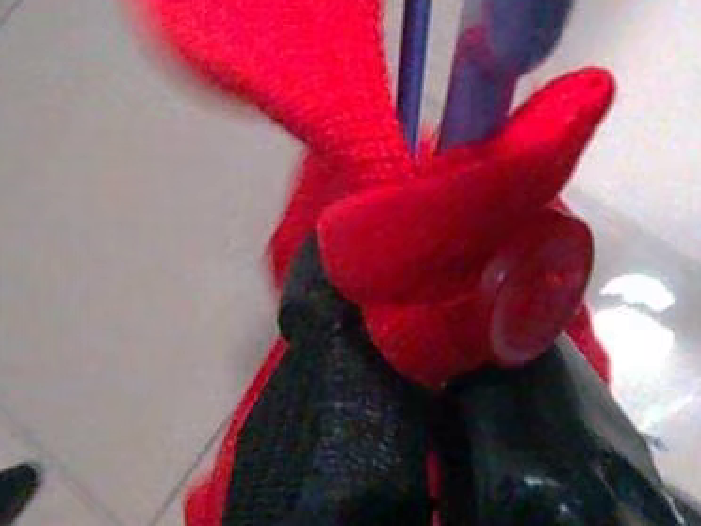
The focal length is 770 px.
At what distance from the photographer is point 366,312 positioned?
6.5 centimetres

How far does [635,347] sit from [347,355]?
2.261 ft

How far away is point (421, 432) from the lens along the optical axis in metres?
0.06

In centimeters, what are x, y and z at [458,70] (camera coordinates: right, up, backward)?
(0.9, 1.6, -6.3)

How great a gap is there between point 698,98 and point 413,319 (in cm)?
75.2

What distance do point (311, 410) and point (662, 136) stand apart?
736mm

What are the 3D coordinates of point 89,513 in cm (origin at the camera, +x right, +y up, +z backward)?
(-27.0, -25.9, -80.6)

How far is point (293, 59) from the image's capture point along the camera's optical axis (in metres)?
0.08

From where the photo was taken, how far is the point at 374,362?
0.07m

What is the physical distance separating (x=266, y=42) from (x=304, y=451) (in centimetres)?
4.2

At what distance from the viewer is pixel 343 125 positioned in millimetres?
74

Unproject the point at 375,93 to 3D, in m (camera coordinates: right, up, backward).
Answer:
(0.003, 0.017, -0.075)

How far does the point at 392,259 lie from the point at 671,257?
70.7 cm

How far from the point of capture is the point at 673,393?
687 millimetres

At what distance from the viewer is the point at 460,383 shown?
6.6 cm

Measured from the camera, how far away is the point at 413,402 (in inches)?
2.55

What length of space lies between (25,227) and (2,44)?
0.23m

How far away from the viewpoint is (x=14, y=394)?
2.764 feet
